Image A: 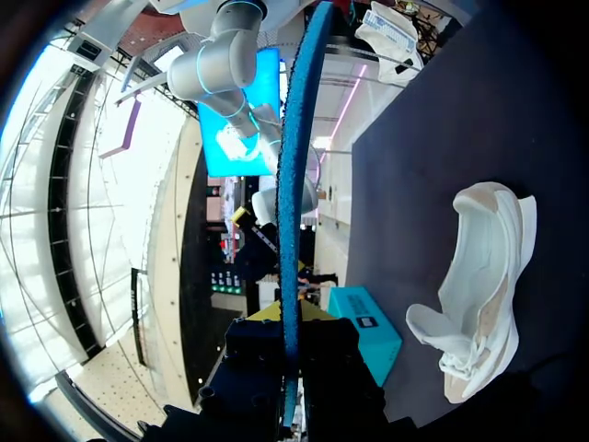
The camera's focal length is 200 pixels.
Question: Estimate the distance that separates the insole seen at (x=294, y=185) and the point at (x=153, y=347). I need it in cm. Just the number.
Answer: 718

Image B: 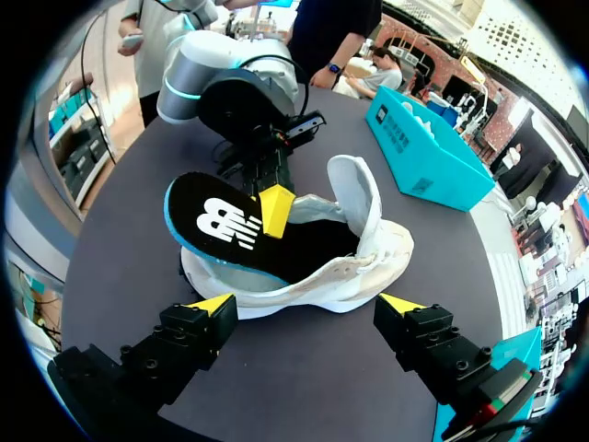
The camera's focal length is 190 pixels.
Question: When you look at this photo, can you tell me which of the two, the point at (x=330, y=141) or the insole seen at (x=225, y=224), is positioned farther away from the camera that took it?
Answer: point at (x=330, y=141)

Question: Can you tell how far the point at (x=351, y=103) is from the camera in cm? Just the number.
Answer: 64

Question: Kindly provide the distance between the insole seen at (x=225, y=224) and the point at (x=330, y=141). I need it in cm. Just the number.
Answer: 39

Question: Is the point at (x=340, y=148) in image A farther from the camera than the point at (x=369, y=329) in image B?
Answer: yes

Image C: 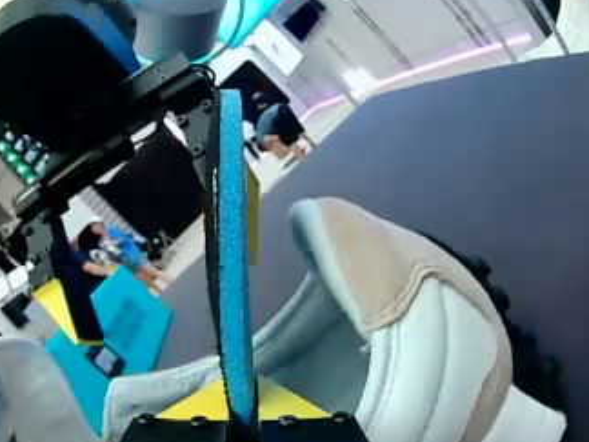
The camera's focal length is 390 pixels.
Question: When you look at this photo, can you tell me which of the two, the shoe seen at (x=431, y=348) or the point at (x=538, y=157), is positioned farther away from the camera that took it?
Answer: point at (x=538, y=157)

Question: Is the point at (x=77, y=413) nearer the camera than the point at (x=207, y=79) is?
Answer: yes

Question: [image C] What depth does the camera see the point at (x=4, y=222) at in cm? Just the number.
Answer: 597

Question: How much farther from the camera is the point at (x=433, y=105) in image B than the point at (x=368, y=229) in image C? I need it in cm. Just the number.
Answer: 222

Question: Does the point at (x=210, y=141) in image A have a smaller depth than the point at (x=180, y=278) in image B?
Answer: no

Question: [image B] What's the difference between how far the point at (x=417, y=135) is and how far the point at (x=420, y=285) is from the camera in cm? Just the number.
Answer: 6

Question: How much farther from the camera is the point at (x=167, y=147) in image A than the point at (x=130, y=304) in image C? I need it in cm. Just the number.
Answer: 382

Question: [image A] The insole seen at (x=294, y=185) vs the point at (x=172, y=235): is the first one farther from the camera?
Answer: no

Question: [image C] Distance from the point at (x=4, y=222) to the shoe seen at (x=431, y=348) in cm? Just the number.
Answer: 817

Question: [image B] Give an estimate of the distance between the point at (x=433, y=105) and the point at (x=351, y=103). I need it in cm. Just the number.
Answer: 307

